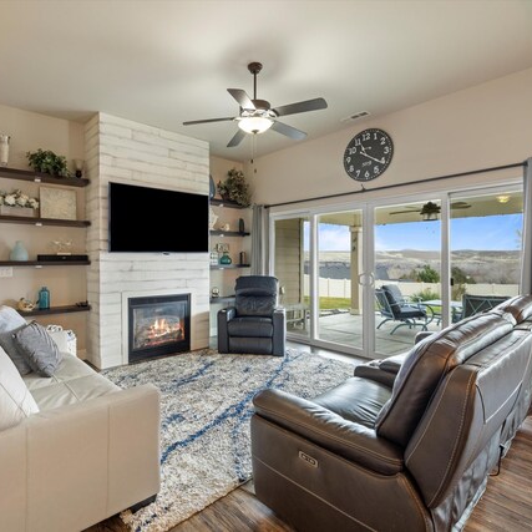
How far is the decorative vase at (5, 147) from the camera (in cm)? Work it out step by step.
Opposite edges: (4, 134), (4, 165)
Physical span ≈ 34.7 cm
Span in pixels = 165 − 134 = 31 px
Focal length ≈ 350 px
Depth = focal length × physical span / span in pixels = 350 × 34.7 / 31 = 391.8 cm
